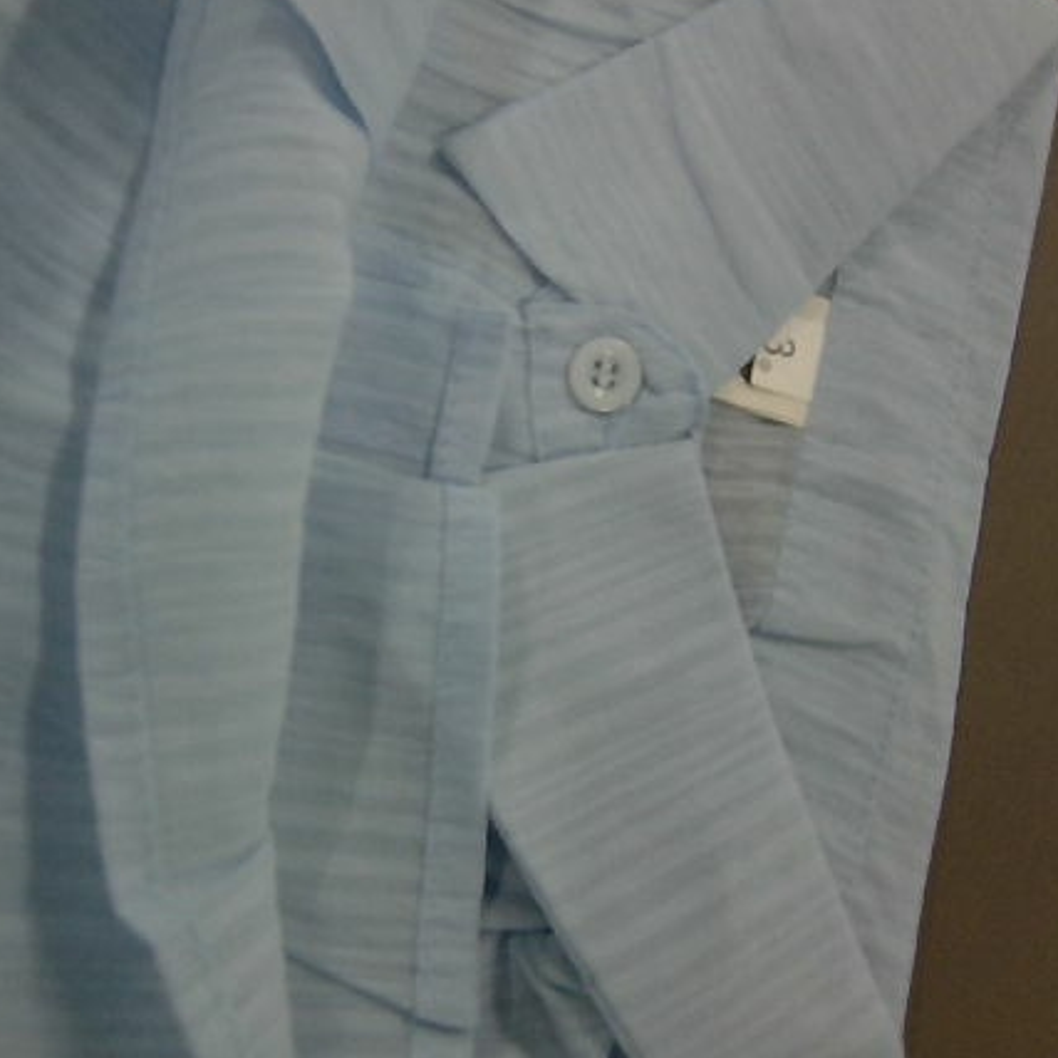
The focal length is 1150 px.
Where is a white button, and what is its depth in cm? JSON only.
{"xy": [603, 370], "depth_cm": 19.1}
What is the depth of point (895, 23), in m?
0.22
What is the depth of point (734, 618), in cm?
19.1
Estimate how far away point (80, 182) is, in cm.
17.0
